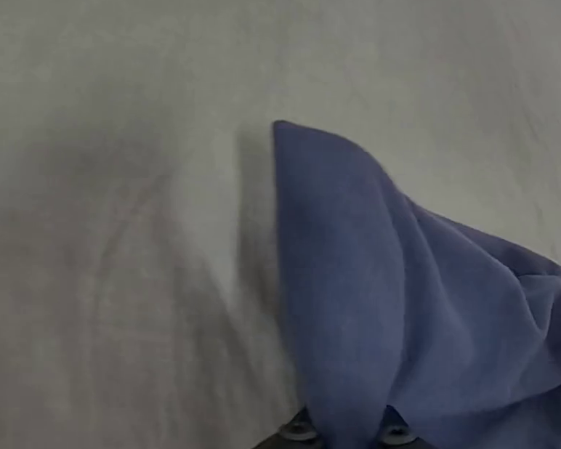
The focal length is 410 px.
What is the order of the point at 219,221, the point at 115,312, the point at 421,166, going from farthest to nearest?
the point at 421,166, the point at 219,221, the point at 115,312

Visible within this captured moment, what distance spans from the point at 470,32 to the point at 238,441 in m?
0.344

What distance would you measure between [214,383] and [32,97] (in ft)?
0.357

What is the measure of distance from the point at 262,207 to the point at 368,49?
128 millimetres

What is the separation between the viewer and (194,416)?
11.3cm

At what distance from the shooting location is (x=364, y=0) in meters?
0.234

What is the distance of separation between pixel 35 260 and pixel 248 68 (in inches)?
4.41

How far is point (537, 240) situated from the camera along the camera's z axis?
23.9 centimetres

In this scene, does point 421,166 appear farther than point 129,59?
Yes

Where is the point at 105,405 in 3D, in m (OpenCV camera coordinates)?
(-0.050, 0.049, 0.103)

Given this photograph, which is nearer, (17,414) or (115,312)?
(17,414)

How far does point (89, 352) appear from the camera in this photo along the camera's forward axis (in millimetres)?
106

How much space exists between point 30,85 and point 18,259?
0.059m

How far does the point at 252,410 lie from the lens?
0.121m

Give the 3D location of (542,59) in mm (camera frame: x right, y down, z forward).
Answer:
(297, -196, 390)

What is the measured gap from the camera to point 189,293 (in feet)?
0.413

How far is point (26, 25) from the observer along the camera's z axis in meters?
0.126

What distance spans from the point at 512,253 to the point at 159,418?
0.630 feet

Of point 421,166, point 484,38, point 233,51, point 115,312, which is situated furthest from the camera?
point 484,38

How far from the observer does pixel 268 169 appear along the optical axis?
0.155 metres

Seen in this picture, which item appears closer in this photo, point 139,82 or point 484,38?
point 139,82

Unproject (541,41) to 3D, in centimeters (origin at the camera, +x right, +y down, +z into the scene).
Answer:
(32.4, -23.9, 42.3)

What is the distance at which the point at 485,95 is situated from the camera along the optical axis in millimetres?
271
